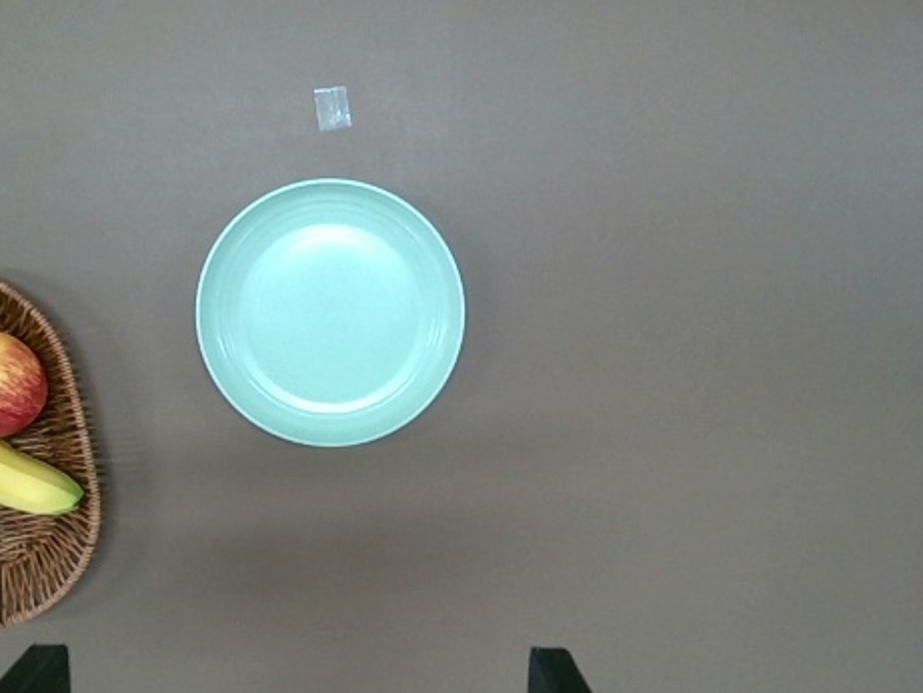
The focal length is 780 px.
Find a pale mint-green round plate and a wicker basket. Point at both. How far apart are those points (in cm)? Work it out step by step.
Pale mint-green round plate: pixel (329, 291), depth ≈ 58.9 cm
Wicker basket: pixel (31, 561), depth ≈ 59.9 cm
Difference across the image ≈ 31.2 cm
Depth difference = 59.9 − 58.9 = 1.0 cm
Total distance = √(difference across the image² + depth difference²) = √(31.2² + 1.0²) = 31.2 cm
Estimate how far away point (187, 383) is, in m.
0.601
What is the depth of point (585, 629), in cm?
63.9
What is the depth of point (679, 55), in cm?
58.0
